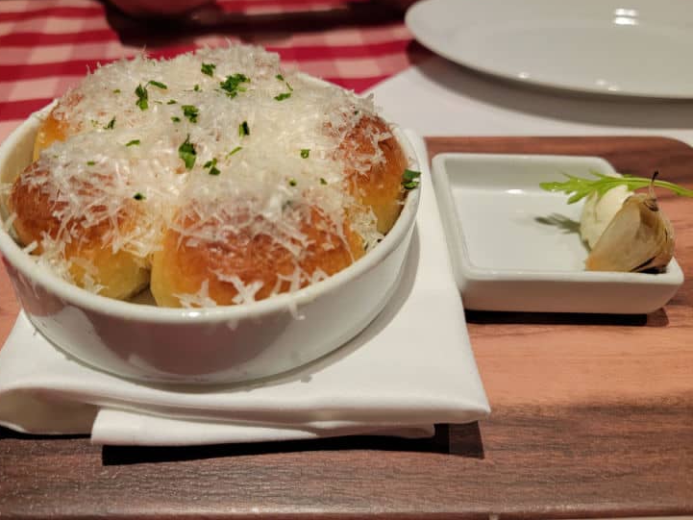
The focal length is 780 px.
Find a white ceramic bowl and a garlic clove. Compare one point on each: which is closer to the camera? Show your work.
White ceramic bowl: at (194, 330), depth ≈ 21.6 cm
Garlic clove: at (634, 238), depth ≈ 28.1 cm
Compare the depths: 21.6 < 28.1
Closer: white ceramic bowl
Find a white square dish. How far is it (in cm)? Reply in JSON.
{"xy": [532, 238], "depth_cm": 32.3}
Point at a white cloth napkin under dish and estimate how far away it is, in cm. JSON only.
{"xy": [278, 408], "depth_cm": 23.0}
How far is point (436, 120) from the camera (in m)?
0.434
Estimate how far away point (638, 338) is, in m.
0.277
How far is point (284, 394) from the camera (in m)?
0.233
